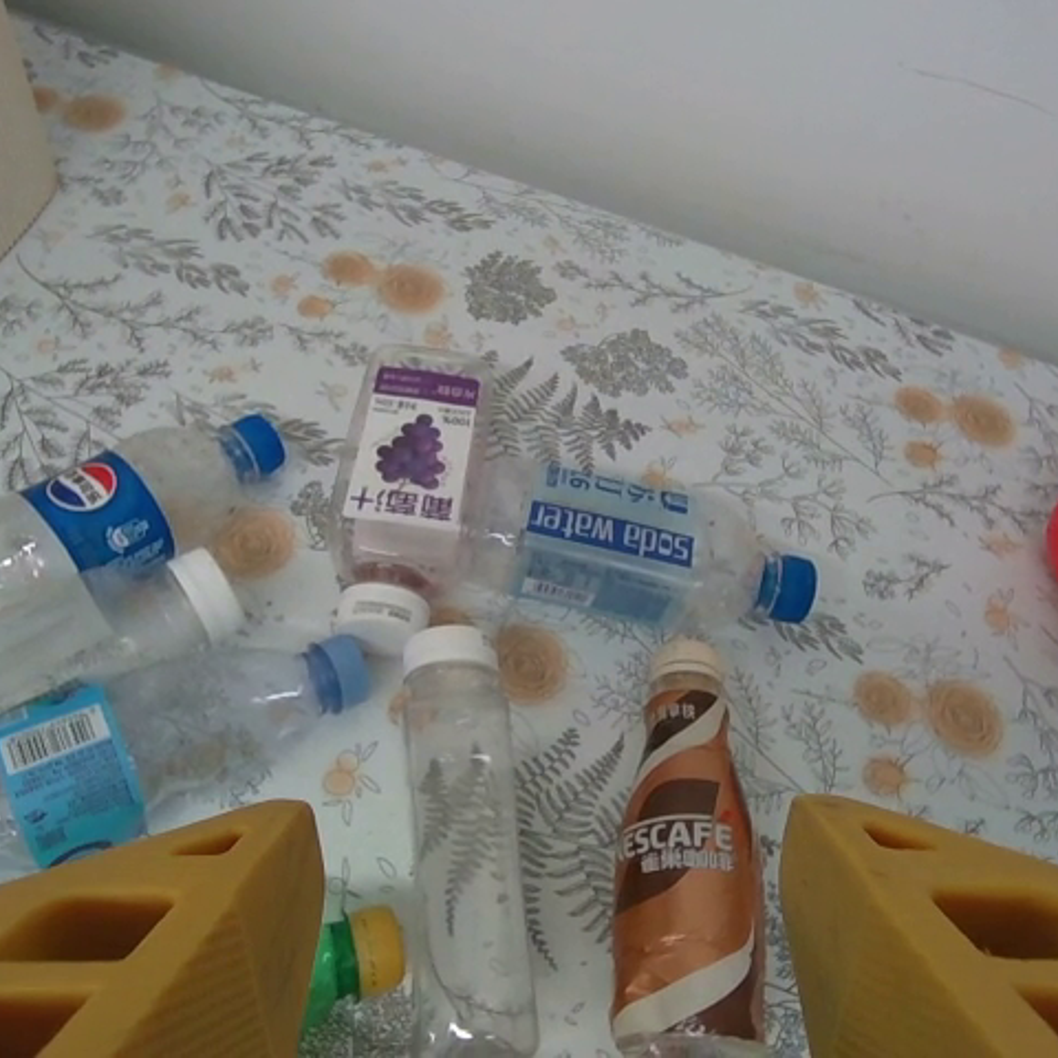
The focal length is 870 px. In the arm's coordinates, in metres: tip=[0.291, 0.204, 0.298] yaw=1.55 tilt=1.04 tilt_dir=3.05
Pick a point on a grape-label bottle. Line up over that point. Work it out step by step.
Grape-label bottle: at (413, 452)
Going straight down, the gripper lands at: (475, 1014)
Offset right in the image ~ -0.039 m
Offset up in the image ~ 0.236 m
Image right, in the arm's axes = (cos(yaw), sin(yaw)) = (cos(1.55), sin(1.55)) = (0.021, 1.000)
Image up, in the arm's axes = (-sin(yaw), cos(yaw)) = (-1.000, 0.021)
Move = offset right * image right + offset up * image up = -0.039 * (0.021, 1.000) + 0.236 * (-1.000, 0.021) = (-0.237, -0.034) m
Target = tip + move = (0.291, 0.204) + (-0.237, -0.034) = (0.054, 0.170) m
Length of the move = sqrt((-0.237)**2 + (-0.034)**2) = 0.239 m
Lined up before moving (within 0.02 m)? 0.239 >= 0.02, so no
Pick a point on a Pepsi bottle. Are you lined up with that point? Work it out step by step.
Pepsi bottle: at (93, 508)
Going straight down, the gripper lands at: (475, 1014)
Offset right in the image ~ -0.167 m
Offset up in the image ~ 0.184 m
Image right, in the arm's axes = (cos(yaw), sin(yaw)) = (cos(1.55), sin(1.55)) = (0.021, 1.000)
Image up, in the arm's axes = (-sin(yaw), cos(yaw)) = (-1.000, 0.021)
Move = offset right * image right + offset up * image up = -0.167 * (0.021, 1.000) + 0.184 * (-1.000, 0.021) = (-0.188, -0.163) m
Target = tip + move = (0.291, 0.204) + (-0.188, -0.163) = (0.103, 0.041) m
Length of the move = sqrt((-0.188)**2 + (-0.163)**2) = 0.249 m
Lined up (within 0.02 m)? 0.249 >= 0.02, so no
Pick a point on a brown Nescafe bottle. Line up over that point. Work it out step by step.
Brown Nescafe bottle: at (688, 882)
Going straight down, the gripper lands at: (475, 1014)
Offset right in the image ~ 0.074 m
Offset up in the image ~ 0.041 m
Image right, in the arm's axes = (cos(yaw), sin(yaw)) = (cos(1.55), sin(1.55)) = (0.021, 1.000)
Image up, in the arm's axes = (-sin(yaw), cos(yaw)) = (-1.000, 0.021)
Move = offset right * image right + offset up * image up = 0.074 * (0.021, 1.000) + 0.041 * (-1.000, 0.021) = (-0.039, 0.075) m
Target = tip + move = (0.291, 0.204) + (-0.039, 0.075) = (0.252, 0.279) m
Length of the move = sqrt((-0.039)**2 + 0.075**2) = 0.085 m
Lined up before moving (within 0.02 m)? 0.085 >= 0.02, so no
